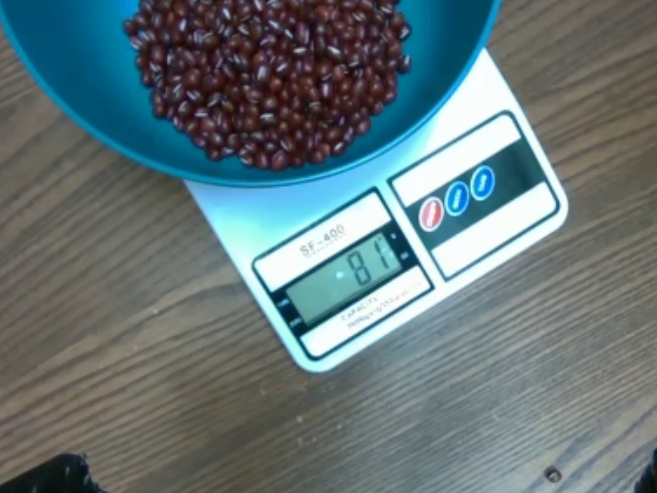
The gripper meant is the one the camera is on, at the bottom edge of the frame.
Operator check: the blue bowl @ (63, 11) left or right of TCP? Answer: Left
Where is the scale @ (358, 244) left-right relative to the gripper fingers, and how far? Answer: Left by 0.007 m
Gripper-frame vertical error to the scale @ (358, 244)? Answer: Down by 0.025 m
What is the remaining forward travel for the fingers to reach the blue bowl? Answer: Around 0.158 m
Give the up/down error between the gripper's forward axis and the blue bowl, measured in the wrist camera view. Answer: Up by 0.073 m
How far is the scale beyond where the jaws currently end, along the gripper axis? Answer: Around 0.174 m
